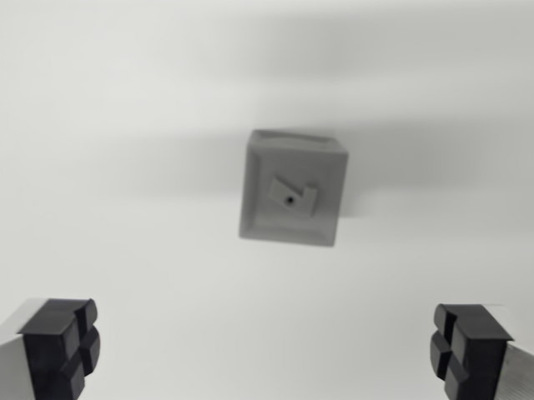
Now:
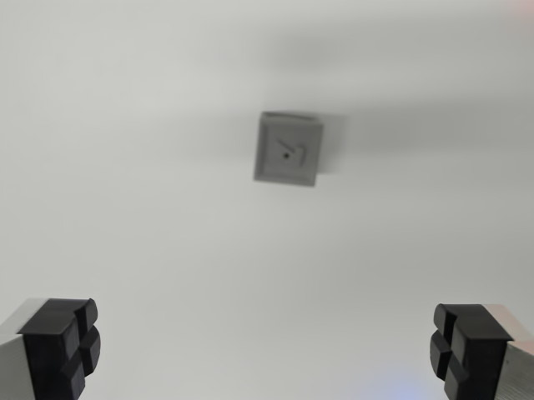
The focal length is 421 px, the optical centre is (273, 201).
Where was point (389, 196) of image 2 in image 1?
[439, 247]
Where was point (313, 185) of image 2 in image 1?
[331, 244]
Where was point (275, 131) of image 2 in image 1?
[272, 163]
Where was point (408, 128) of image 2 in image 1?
[468, 151]
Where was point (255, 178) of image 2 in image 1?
[243, 235]
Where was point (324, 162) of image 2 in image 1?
[344, 200]
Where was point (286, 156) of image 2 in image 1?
[290, 200]
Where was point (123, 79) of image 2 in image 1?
[48, 86]
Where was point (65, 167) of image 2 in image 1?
out of view
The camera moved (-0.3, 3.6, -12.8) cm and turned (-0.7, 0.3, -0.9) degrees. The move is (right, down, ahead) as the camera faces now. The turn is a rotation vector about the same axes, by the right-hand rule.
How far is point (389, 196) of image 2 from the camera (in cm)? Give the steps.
Same point in image 1: (439, 247)
Lens distortion: small
Corrected for the turn = (439, 247) rotated by (0.7, -0.3, 0.9) degrees = (436, 244)
Parallax in y = 244 − 196 = 48 px
Pixels from centre = 244 − 201 = 43 px
Depth = (focal length × move down − pixels from centre × move ahead) ÷ parallax = (421 × 3.6 − 43 × (-12.8)) ÷ 48 = (1515.6 − (-550.4)) ÷ 48 = 2066 ÷ 48 = 43.0 cm
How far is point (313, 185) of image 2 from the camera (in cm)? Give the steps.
Same point in image 1: (331, 244)
Lens distortion: small
Corrected for the turn = (331, 244) rotated by (0.7, -0.3, 0.9) degrees = (328, 240)
Parallax in y = 240 − 185 = 55 px
Pixels from centre = 240 − 201 = 39 px
Depth = (focal length × move down − pixels from centre × move ahead) ÷ parallax = (421 × 3.6 − 39 × (-12.8)) ÷ 55 = (1515.6 − (-499.2)) ÷ 55 = 2014.8 ÷ 55 = 36.6 cm
